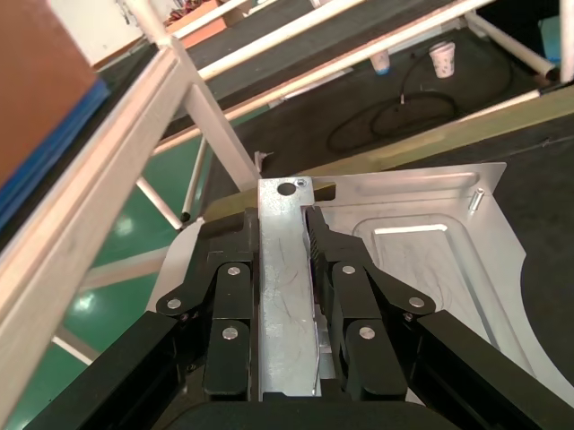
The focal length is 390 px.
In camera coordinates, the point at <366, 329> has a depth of 9.5 cm.
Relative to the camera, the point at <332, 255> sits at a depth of 12.8 cm.
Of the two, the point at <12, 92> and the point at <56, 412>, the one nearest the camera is the point at <56, 412>.
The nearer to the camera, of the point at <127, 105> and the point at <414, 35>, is the point at <127, 105>.
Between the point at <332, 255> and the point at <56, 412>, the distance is 8.6 cm.
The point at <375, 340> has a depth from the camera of 9.2 cm.
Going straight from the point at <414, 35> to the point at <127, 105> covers 61.3 cm.
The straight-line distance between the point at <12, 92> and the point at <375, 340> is 21.6 cm.
